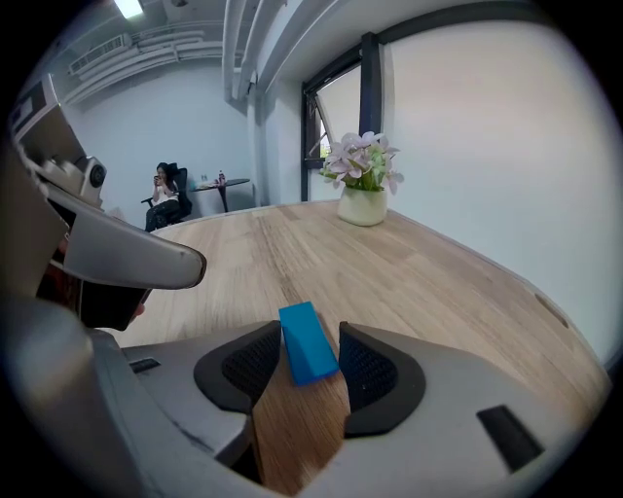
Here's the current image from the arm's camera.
In this image, the depth of the blue block at 305,344 is roughly 92 mm.
In this image, the depth of the counter at 321,253 is roughly 217 mm.
Of the spot at 371,337 and the spot at 271,142, the more distant from the viewpoint is the spot at 271,142.
In this image, the depth of the spot at 359,373 is roughly 65 mm.
